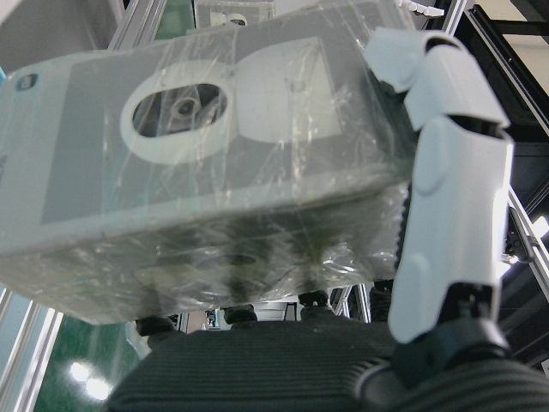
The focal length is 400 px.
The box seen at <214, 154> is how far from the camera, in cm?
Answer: 13.4 cm.
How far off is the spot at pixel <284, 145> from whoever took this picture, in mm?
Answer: 130 mm.
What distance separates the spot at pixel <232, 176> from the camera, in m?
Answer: 0.129 m.
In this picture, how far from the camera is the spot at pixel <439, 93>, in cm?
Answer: 9.9 cm.
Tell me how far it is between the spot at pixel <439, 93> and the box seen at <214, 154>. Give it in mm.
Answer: 72 mm.
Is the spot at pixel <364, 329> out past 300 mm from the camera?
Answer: No.
